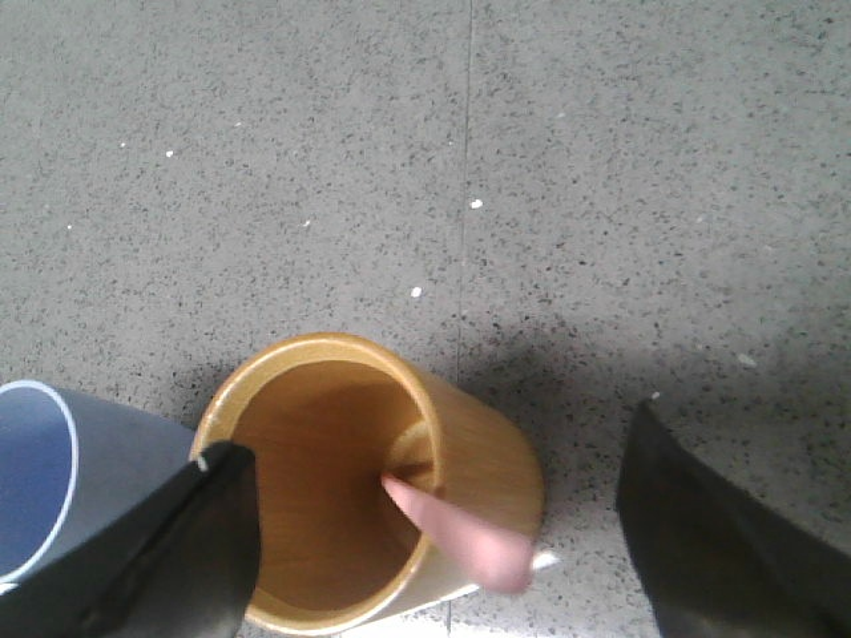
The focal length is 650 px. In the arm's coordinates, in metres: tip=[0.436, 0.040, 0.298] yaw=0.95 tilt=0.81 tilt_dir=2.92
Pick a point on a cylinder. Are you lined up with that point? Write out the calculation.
Cylinder: at (479, 453)
Spot straight below the gripper: (453, 487)
Error right in the picture ≈ -0.018 m, after correcting for the viewing angle (in raw pixels, the point is right of the landing spot)
Error up in the picture ≈ 0.017 m
Picture right, in the arm's axes = (cos(yaw), sin(yaw)) = (cos(0.95), sin(0.95)) = (0.582, 0.813)
Picture up, in the arm's axes = (-sin(yaw), cos(yaw)) = (-0.813, 0.582)
Move = error right × picture right + error up × picture up = -0.018 × (0.582, 0.813) + 0.017 × (-0.813, 0.582) = (-0.024, -0.005) m
Goal = tip + move = (0.436, 0.040) + (-0.024, -0.005) = (0.412, 0.035) m
Distance to move = √((-0.024)² + (-0.005)²) = 0.025 m
Lined up (within 0.02 m)? 0.025 ≥ 0.02, so no
